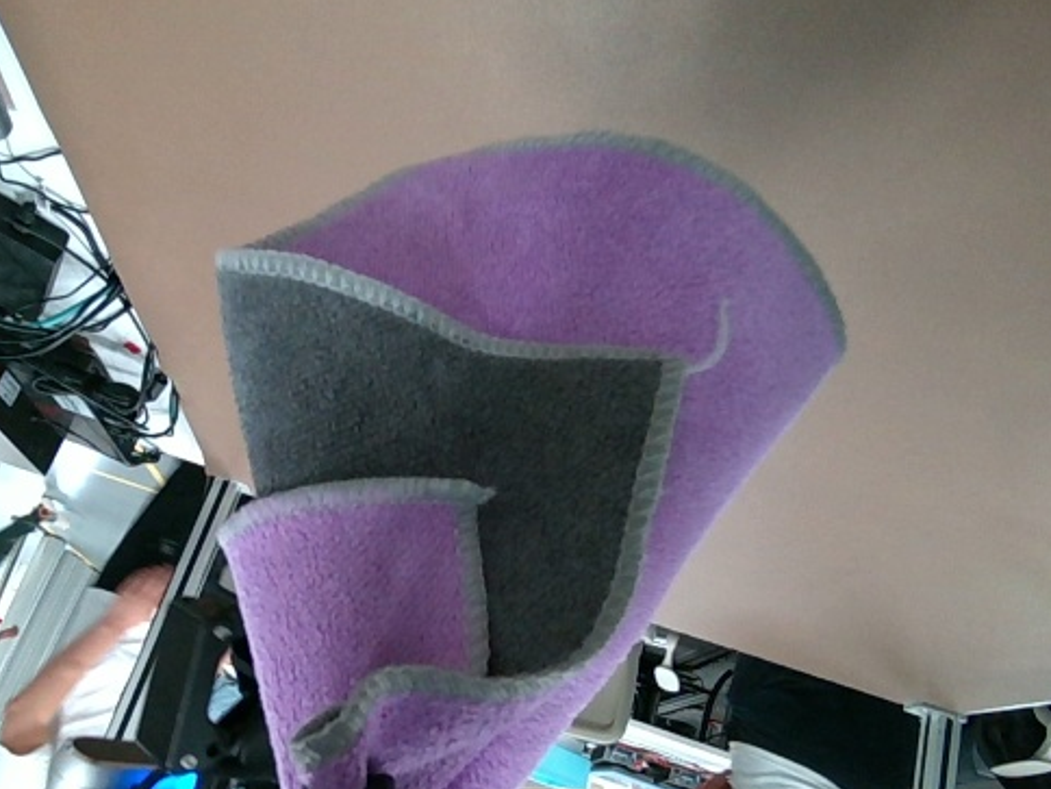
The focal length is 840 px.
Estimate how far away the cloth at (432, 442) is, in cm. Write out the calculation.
Real span ≈ 13.7 cm
Opposite edges: (260, 685), (647, 142)
Span in pixels = √((647 − 260)² + (685 − 142)²) = 667 px
Depth = focal length × real span ÷ span in pixels = 840 × 13.7 ÷ 667 = 17.3 cm
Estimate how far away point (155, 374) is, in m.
1.012
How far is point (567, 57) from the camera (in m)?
0.429
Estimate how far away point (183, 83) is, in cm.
53.8
